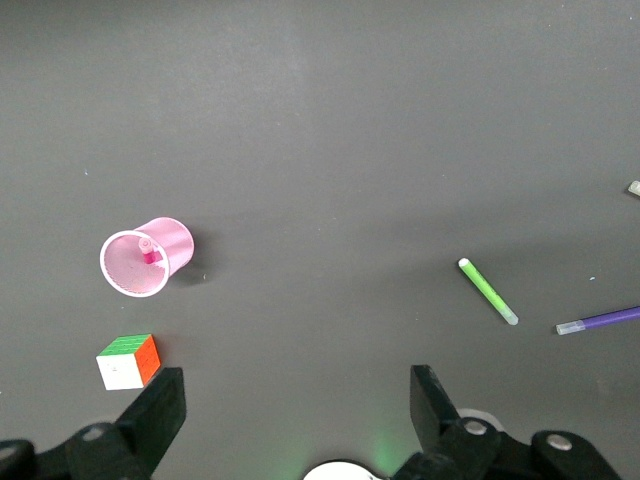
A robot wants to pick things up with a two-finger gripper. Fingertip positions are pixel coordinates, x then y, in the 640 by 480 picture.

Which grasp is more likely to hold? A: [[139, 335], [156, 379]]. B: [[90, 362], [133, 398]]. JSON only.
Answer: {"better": "A", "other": "slips"}

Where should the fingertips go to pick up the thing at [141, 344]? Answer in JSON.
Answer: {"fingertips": [[109, 338], [155, 372]]}

